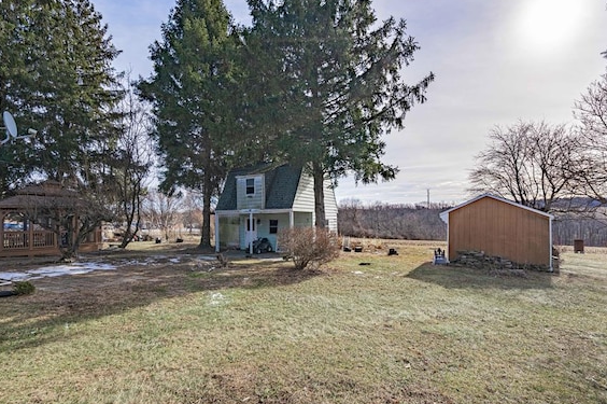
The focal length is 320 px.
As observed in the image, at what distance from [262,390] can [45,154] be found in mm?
18565

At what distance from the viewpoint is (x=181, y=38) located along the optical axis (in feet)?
56.1

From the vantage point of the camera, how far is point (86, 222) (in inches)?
489

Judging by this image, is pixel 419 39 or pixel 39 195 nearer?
pixel 419 39

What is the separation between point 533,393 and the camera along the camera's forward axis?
3.28 metres

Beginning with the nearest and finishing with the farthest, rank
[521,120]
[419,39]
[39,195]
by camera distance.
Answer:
[419,39] → [39,195] → [521,120]

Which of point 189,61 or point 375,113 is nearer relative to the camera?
point 375,113

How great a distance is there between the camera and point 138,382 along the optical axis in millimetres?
3434

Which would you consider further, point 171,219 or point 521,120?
point 171,219

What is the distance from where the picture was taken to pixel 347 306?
653 cm

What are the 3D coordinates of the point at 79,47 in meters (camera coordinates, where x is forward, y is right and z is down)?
(17.73, -12.55, -8.63)

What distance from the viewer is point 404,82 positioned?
1230 centimetres

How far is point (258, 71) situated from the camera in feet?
41.1

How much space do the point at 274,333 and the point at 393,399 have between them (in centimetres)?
226

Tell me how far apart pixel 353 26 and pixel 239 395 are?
13002mm

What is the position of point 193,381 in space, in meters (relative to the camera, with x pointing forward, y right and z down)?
(3.48, -1.19, 1.94)

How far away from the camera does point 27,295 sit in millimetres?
7139

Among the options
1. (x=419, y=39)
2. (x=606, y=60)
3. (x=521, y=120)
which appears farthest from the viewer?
(x=521, y=120)

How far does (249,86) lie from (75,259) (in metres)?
9.87

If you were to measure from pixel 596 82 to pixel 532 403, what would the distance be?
5.49m

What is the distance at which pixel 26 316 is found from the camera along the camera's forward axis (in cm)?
570

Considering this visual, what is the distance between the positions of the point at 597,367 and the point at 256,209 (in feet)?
47.3

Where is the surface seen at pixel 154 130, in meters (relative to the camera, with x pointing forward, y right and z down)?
(18.52, -8.67, -4.15)
